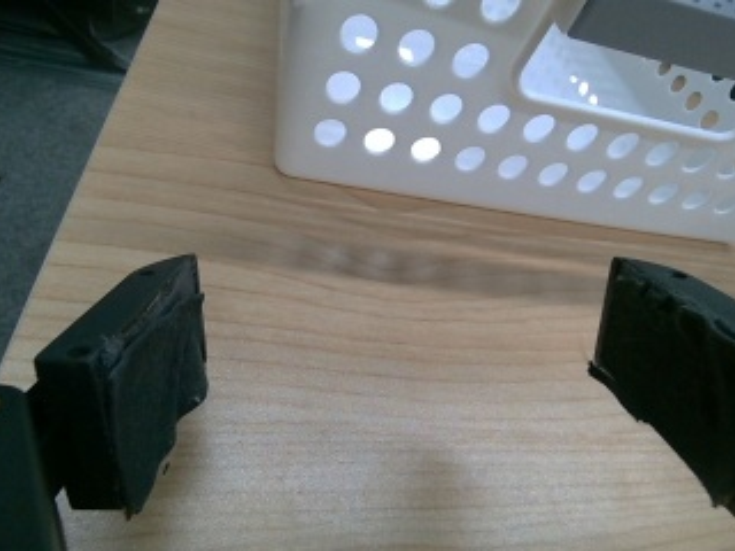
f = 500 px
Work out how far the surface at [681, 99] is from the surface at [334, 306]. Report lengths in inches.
8.6
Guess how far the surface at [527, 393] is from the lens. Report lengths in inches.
5.4
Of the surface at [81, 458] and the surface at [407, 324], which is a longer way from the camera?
surface at [407, 324]
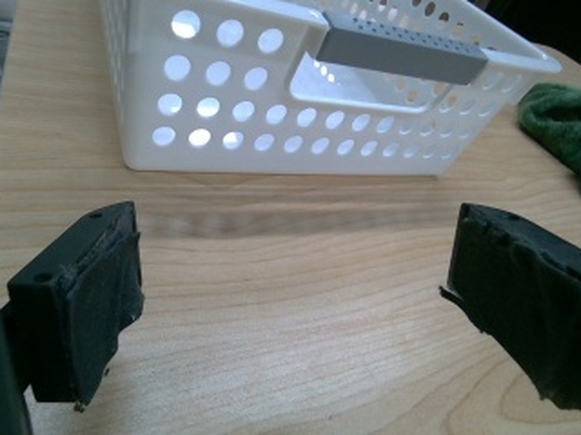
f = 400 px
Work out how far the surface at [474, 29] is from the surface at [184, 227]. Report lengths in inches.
8.1
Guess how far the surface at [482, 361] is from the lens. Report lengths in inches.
6.5
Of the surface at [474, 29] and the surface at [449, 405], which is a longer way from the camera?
surface at [474, 29]
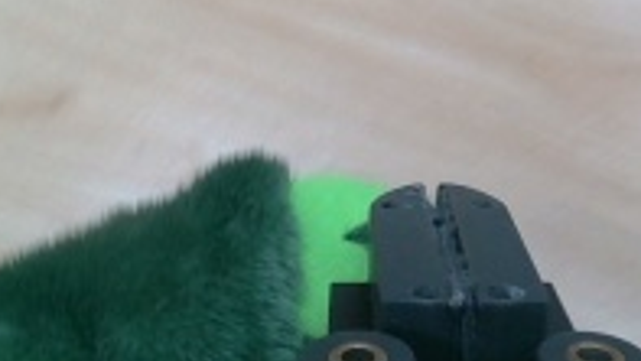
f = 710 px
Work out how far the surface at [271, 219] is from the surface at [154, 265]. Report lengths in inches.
0.8
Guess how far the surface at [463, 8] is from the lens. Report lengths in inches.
6.6
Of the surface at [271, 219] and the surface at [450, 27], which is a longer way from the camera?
surface at [450, 27]
